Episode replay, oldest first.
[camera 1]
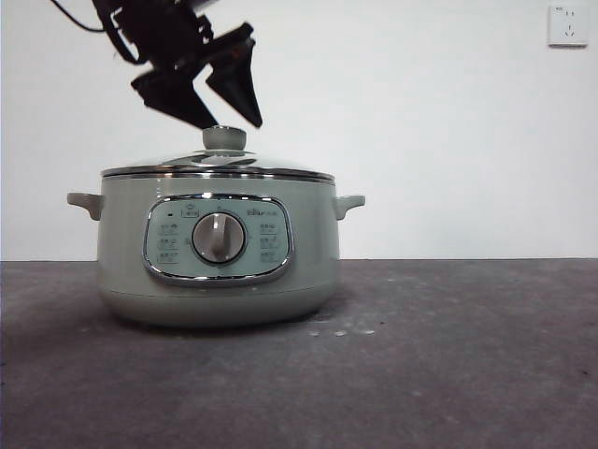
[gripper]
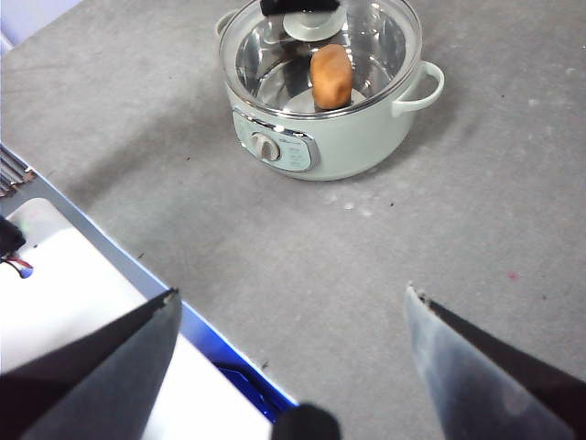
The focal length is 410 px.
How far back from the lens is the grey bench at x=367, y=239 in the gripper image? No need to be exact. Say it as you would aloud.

Fifty-one centimetres.

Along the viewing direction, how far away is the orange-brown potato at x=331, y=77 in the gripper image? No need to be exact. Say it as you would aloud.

Fifty centimetres.

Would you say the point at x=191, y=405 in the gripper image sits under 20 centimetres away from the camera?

No.

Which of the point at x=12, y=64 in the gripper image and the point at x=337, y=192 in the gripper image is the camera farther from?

The point at x=12, y=64 in the gripper image.

